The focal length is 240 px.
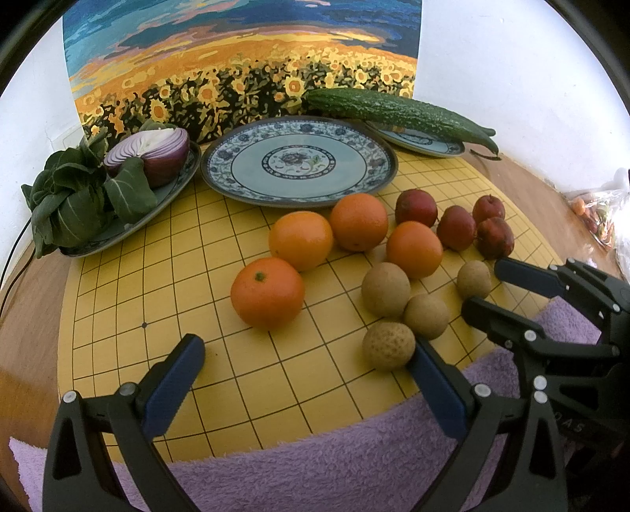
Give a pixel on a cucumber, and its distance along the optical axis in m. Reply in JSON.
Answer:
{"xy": [394, 110], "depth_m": 0.222}

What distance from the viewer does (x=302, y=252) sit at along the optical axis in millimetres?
120

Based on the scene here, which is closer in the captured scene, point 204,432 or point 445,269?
point 204,432

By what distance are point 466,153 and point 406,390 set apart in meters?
0.353

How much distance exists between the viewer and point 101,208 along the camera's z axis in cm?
12.6

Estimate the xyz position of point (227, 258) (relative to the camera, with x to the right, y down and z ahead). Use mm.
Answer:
(-48, -6, 145)

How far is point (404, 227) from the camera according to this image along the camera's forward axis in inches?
4.92

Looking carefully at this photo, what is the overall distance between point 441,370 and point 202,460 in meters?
0.109

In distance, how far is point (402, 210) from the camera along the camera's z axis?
0.479 feet

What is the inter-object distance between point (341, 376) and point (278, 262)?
0.202ft

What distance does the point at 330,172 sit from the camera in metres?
0.193

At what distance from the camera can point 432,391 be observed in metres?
0.075

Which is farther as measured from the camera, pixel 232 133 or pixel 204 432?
pixel 232 133

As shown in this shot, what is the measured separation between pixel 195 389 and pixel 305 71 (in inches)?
13.50

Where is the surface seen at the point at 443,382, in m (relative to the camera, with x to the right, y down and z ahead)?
(0.050, 0.040, 0.069)

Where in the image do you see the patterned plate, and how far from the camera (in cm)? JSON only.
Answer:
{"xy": [354, 185], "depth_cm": 18.0}

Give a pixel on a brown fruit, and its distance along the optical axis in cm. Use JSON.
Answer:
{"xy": [388, 344], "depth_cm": 9.4}

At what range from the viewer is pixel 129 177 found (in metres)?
0.132

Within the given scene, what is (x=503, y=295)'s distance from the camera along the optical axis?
0.129m

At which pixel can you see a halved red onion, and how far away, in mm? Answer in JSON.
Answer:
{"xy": [157, 152], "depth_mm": 153}

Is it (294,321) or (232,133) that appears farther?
(232,133)
